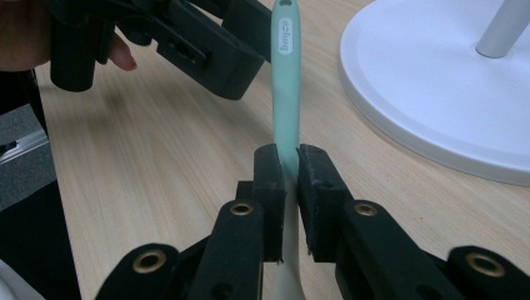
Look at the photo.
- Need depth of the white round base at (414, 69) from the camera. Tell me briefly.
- I'd say 190 mm.
